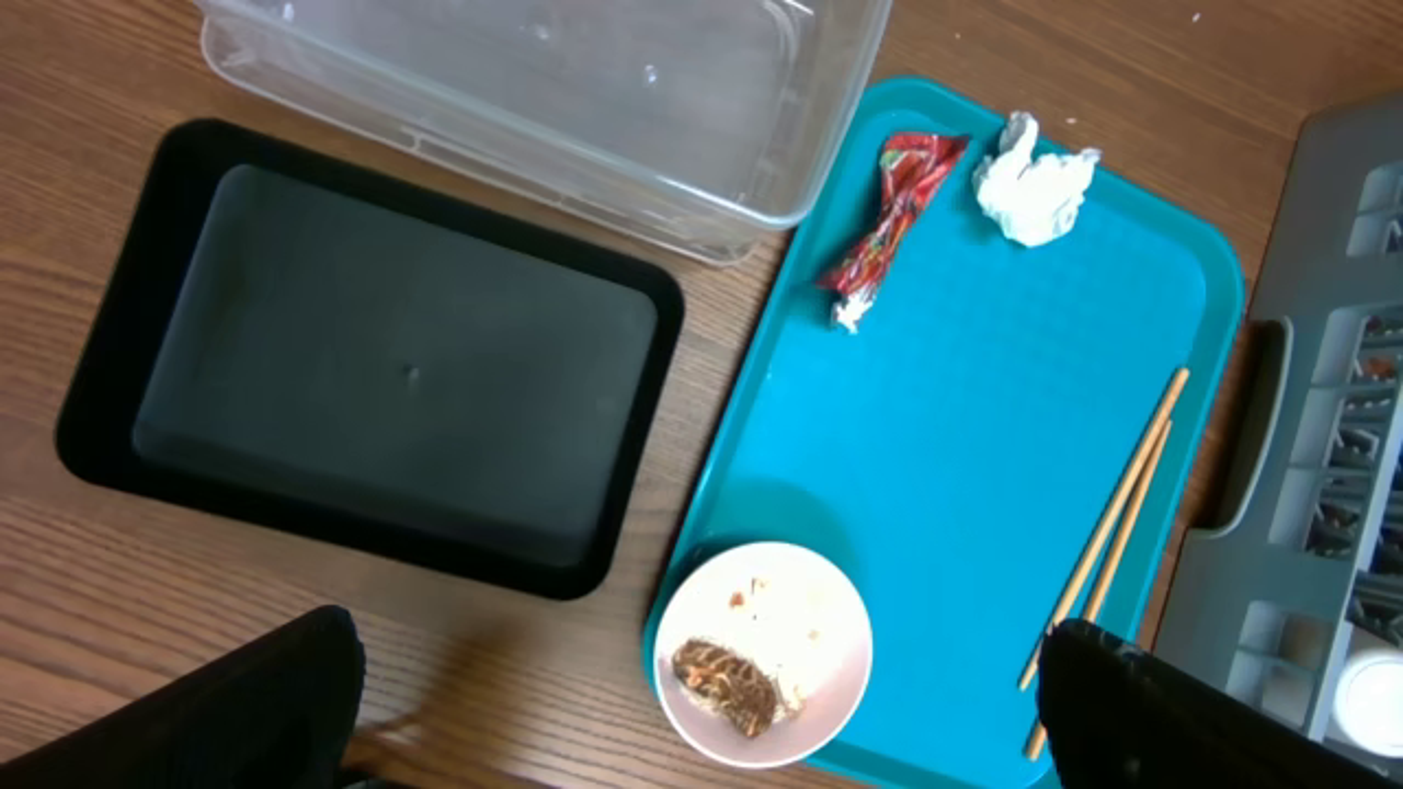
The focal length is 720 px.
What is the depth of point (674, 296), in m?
0.415
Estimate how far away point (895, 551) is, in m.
0.442
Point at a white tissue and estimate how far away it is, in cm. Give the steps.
Position in the image: (1031, 193)
Endpoints: (985, 158), (1078, 207)
Span in the image = √((1078 − 985)² + (207 − 158)²) = 105 px
Physical span ≈ 6.6 cm
Distance = focal length × physical span ÷ span in the image = 720 × 6.6 ÷ 105 = 45.3 cm
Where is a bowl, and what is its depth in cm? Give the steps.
Position in the image: (768, 601)
Endpoints: (654, 655), (871, 655)
Span in the image = 871 − 654 = 217 px
Physical span ≈ 12.1 cm
Distance = focal length × physical span ÷ span in the image = 720 × 12.1 ÷ 217 = 40.1 cm
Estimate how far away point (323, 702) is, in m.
0.086
